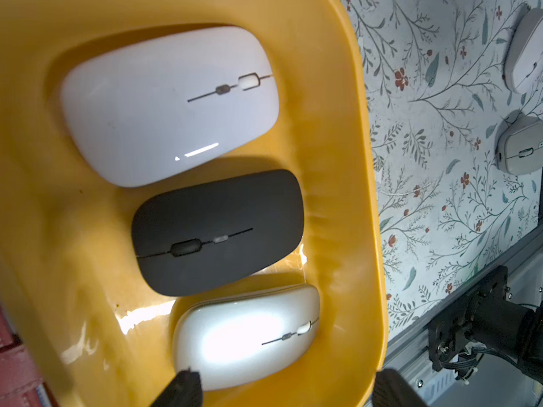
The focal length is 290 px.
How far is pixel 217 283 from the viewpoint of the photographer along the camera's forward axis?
164 millimetres

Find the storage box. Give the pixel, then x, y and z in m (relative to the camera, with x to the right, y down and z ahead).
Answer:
(360,163), at (0.050, -0.020, 0.162)

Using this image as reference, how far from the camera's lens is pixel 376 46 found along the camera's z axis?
9.49 inches

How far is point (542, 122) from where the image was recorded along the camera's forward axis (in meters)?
0.363

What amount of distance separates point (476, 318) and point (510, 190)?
184mm

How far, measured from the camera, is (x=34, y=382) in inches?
5.06

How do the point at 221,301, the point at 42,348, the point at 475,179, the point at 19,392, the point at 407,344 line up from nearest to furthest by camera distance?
the point at 42,348, the point at 19,392, the point at 221,301, the point at 407,344, the point at 475,179

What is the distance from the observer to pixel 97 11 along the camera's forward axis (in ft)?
0.398

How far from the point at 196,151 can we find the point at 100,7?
0.205ft

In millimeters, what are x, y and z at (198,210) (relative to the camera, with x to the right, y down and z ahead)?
(-38, 4, 153)

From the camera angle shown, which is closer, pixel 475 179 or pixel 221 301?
pixel 221 301

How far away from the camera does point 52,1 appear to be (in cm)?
10.6

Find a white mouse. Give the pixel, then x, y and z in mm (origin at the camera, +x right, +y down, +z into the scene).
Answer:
[167, 102], at (-48, -43, 139)

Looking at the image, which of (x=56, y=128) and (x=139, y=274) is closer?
(x=56, y=128)

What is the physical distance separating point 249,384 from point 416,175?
0.781 feet

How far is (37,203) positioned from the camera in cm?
13.0

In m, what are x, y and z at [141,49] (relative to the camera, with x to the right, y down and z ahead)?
(-0.057, -0.063, 0.134)

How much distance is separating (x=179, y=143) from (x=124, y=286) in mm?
80

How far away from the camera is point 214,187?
159 millimetres

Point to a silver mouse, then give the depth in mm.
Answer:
(246, 337), 175 mm
